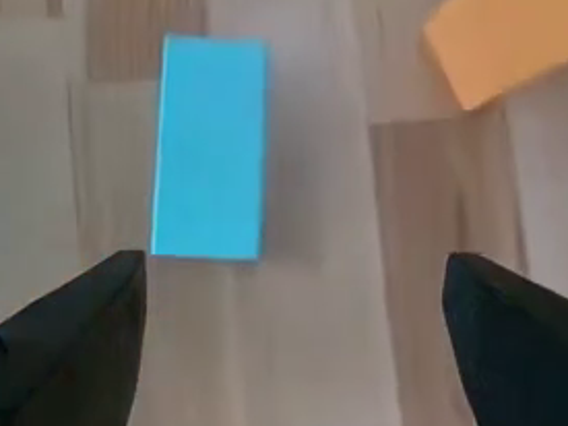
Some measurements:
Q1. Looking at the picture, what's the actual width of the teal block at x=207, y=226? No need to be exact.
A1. 29 mm

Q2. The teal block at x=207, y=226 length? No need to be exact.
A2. 60 mm

